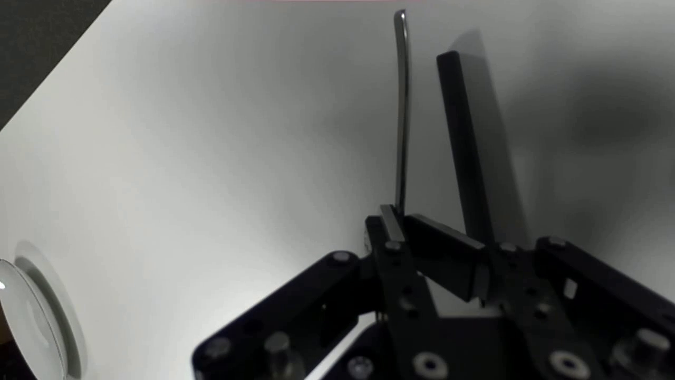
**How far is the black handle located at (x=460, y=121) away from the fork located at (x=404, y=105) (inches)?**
~1.3 inches

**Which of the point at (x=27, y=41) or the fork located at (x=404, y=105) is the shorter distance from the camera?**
the fork located at (x=404, y=105)

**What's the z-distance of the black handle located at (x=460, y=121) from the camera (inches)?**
~6.4 inches

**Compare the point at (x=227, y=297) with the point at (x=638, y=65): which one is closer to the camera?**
the point at (x=638, y=65)

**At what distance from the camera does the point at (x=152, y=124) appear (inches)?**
~12.4 inches

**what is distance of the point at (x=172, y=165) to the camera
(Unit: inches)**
~12.3 inches

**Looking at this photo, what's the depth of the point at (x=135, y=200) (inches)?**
~14.2 inches

